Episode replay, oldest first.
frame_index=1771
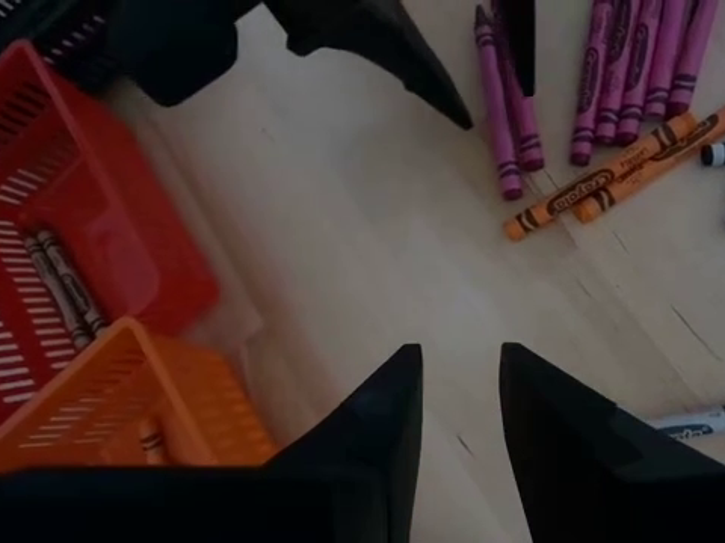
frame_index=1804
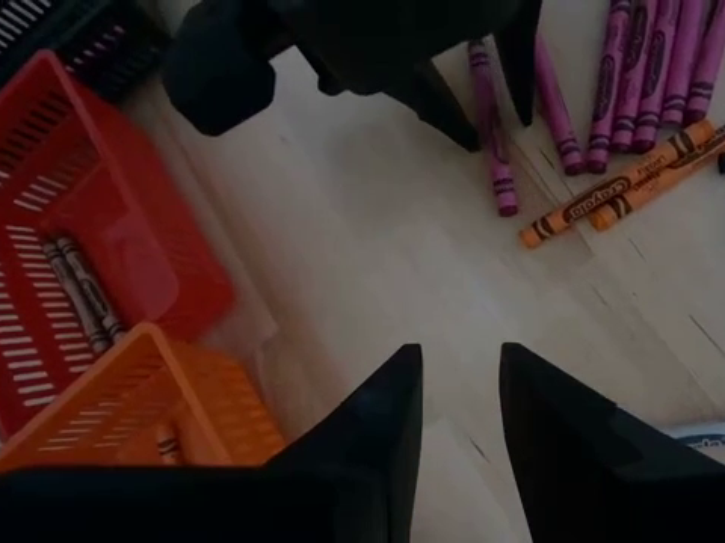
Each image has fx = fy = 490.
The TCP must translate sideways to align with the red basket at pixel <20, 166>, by 0.225 meters left.
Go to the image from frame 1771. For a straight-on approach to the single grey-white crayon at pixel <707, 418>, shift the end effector 0.098 meters right and 0.059 meters down.
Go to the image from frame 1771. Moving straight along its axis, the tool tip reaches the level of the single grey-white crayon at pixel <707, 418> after 0.056 meters.
